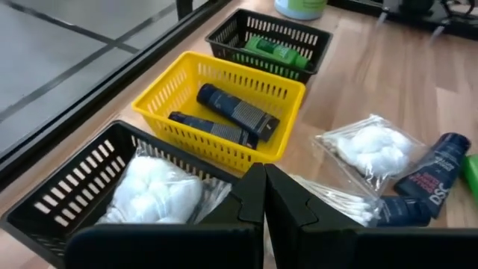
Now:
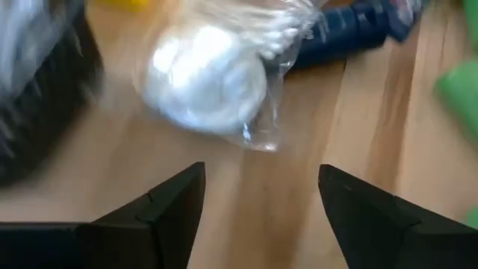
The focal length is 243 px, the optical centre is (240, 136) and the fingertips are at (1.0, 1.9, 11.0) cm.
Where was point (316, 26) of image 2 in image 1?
[382, 211]
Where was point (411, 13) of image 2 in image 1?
[440, 199]
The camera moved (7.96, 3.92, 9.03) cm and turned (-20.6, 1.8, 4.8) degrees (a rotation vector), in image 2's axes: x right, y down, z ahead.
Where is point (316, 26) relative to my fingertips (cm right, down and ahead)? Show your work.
Match in image 1: (382, 211)
Lens distortion: small
Corrected for the turn = (382, 211) rotated by (20.6, -1.8, -4.8) degrees = (369, 110)
Parallax in y = 110 - 26 = 84 px
Pixels from centre = 110 - 136 = -26 px
Depth = (focal length * move down - pixels from centre * move ahead) / parallax = (243 * 3.92 - (-26) * 9.03) / 84 = (952.56 - (-234.78)) / 84 = 1187.34 / 84 = 14.1 cm
Right of the camera = (x - centre x) * depth / focal length = (316 - 240) * 14.1 / 243 = 4.4 cm
Down from the camera = (y - centre y) * depth / focal length = (26 - 136) * 14.1 / 243 = -6.4 cm
From the fingertips = (right, down, depth) - fingertips = (4.4, -6.4, 14.1) - (1.0, 1.9, 11.0) = (3.4, -8.3, 3.1) cm
Between the fingers? no
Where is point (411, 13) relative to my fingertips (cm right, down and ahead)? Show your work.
Match in image 1: (440, 199)
Lens distortion: small
Corrected for the turn = (440, 199) rotated by (20.6, -1.8, -4.8) degrees = (426, 94)
Parallax in y = 94 - 13 = 81 px
Pixels from centre = 94 - 136 = -42 px
Depth = (focal length * move down - pixels from centre * move ahead) / parallax = (243 * 3.92 - (-42) * 9.03) / 81 = (952.56 - (-379.26)) / 81 = 1331.82 / 81 = 16.4 cm
Right of the camera ≈ 11.7 cm
Down from the camera ≈ -8.5 cm
From the fingertips = (right, down, depth) - fingertips = (11.7, -8.5, 16.4) - (1.0, 1.9, 11.0) = (10.7, -10.4, 5.4) cm
Between the fingers? no
